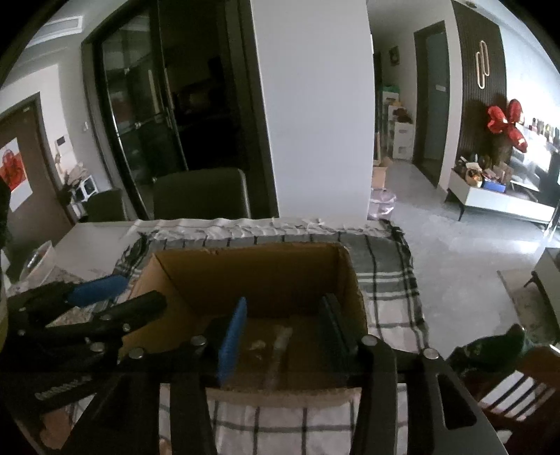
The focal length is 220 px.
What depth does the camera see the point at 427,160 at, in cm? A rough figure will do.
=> 229 cm
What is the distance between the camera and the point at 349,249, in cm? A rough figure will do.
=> 42 cm
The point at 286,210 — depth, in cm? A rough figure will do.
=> 141 cm
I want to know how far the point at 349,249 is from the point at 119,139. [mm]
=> 1960 mm
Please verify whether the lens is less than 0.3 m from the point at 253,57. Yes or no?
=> no
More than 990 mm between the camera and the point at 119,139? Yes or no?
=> yes
